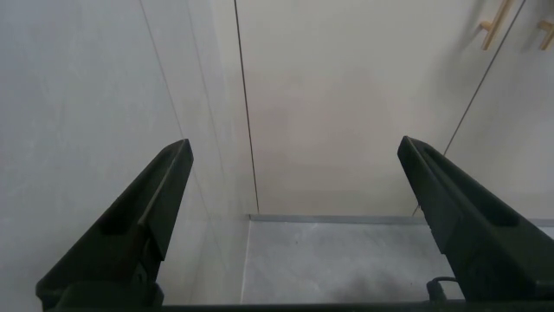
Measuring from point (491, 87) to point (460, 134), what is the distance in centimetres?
10.3

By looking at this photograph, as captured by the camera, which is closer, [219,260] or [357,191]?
[219,260]

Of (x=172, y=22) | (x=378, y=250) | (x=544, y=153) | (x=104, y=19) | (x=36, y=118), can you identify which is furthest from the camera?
(x=378, y=250)

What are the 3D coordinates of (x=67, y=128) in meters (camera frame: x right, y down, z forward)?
(-0.102, -0.015, 0.137)

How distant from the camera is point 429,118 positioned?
0.517m

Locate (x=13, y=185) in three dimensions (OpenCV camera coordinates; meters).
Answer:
(-0.105, 0.010, 0.111)

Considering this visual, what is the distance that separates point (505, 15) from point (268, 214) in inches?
23.80

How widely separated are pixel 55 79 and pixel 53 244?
0.078 m

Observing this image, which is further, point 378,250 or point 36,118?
point 378,250

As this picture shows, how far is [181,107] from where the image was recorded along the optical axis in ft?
0.913

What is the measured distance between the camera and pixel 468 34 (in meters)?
0.409

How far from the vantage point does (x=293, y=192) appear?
681 millimetres

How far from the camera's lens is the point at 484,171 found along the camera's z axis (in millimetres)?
612

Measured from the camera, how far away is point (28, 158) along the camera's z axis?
4.61 inches

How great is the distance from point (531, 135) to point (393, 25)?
38.5 cm

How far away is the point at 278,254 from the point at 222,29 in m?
0.592

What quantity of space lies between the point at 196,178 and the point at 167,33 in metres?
0.168

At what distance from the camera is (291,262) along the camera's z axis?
0.767m

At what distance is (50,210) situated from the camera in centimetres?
12.9

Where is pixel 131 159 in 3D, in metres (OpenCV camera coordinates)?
(-0.100, 0.000, 0.194)

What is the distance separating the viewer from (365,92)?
484 mm

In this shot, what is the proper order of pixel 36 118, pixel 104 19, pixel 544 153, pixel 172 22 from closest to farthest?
pixel 36 118
pixel 104 19
pixel 172 22
pixel 544 153
